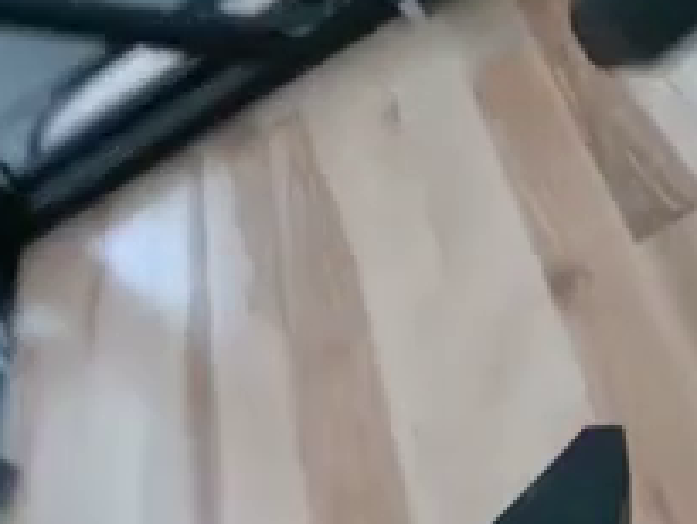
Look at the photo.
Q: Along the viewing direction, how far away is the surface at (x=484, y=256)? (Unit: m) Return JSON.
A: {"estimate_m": 0.520}
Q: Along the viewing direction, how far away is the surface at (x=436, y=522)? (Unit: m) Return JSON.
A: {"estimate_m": 0.439}
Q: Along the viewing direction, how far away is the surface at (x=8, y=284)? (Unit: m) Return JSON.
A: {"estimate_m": 0.772}
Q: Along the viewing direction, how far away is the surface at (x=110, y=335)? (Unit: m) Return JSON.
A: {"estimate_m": 0.665}
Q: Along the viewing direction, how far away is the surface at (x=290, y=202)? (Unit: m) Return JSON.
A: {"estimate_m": 0.646}
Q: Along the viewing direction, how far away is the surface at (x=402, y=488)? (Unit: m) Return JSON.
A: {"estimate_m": 0.462}
